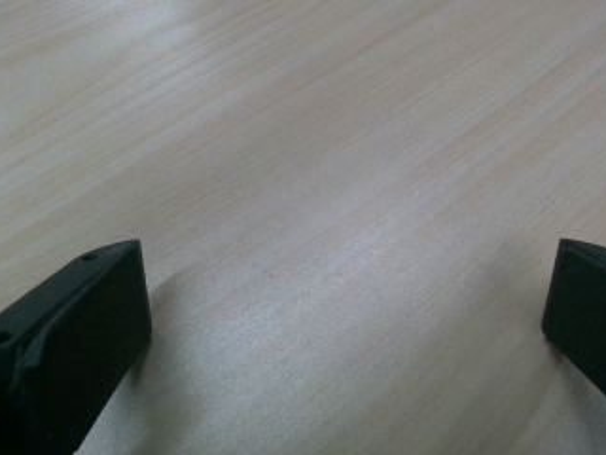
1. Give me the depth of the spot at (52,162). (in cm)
approximately 12.4cm
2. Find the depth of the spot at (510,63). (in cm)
approximately 14.0cm
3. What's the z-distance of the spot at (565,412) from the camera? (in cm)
approximately 9.3cm
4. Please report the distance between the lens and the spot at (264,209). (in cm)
approximately 11.6cm
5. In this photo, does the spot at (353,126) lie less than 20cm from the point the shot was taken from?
yes
